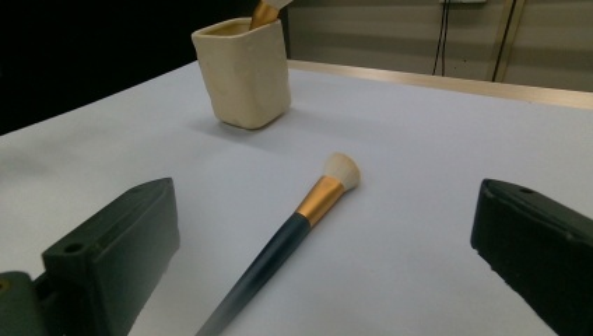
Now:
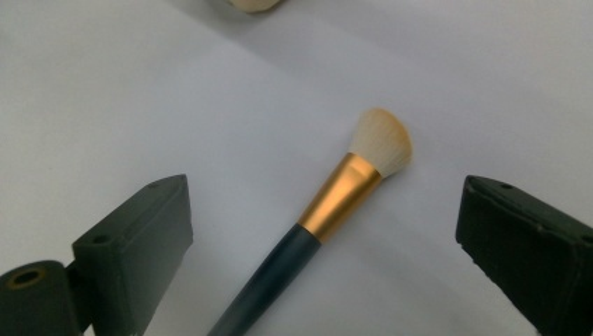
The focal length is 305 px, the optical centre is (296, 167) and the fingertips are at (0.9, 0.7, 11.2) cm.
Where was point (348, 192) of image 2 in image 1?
[325, 194]
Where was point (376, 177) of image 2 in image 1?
[341, 187]
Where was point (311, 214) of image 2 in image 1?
[302, 207]
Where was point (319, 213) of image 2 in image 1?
[308, 206]
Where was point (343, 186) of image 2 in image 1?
[321, 191]
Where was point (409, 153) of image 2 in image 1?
[358, 171]
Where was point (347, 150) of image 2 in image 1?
[321, 175]
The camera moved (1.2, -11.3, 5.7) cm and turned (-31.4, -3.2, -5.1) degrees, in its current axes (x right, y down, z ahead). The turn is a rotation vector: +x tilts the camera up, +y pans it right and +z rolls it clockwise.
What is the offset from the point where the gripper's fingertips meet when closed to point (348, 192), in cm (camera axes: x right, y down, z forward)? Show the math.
Match in image 1: (325, 194)
Lens distortion: small
Without the rotation = (325, 194) rotated by (31.4, 3.2, 5.1) degrees = (352, 20)
Parallax in y = 20 − 192 = -172 px
Pixels from centre = 20 − 167 = -147 px
Depth = (focal length × move down − pixels from centre × move ahead) ÷ parallax = (305 × (-11.3) − (-147) × 5.7) ÷ (-172) = (-3446.5 − (-837.9)) ÷ (-172) = -2608.6 ÷ (-172) = 15.2 cm
Right of the camera = (x − centre x) × depth ÷ focal length = (348 − 296) × 15.2 ÷ 305 = 2.6 cm
Down from the camera = (y − centre y) × depth ÷ focal length = (192 − 167) × 15.2 ÷ 305 = 1.2 cm
From the fingertips = (right, down, depth) − fingertips = (2.6, 1.2, 15.2) − (0.9, 0.7, 11.2) = (1.7, 0.5, 4.0) cm
Between the fingers? no
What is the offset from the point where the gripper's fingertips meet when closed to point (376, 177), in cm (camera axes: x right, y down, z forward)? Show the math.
Match in image 1: (341, 187)
Lens distortion: small
Without the rotation = (341, 187) rotated by (31.4, 3.2, 5.1) degrees = (372, 12)
Parallax in y = 12 − 177 = -165 px
Pixels from centre = 12 − 167 = -155 px
Depth = (focal length × move down − pixels from centre × move ahead) ÷ parallax = (305 × (-11.3) − (-155) × 5.7) ÷ (-165) = (-3446.5 − (-883.5)) ÷ (-165) = -2563 ÷ (-165) = 15.5 cm
Right of the camera = (x − centre x) × depth ÷ focal length = (376 − 296) × 15.5 ÷ 305 = 4.1 cm
Down from the camera = (y − centre y) × depth ÷ focal length = (177 − 167) × 15.5 ÷ 305 = 0.5 cm
From the fingertips = (right, down, depth) − fingertips = (4.1, 0.5, 15.5) − (0.9, 0.7, 11.2) = (3.2, -0.2, 4.3) cm
Between the fingers? no
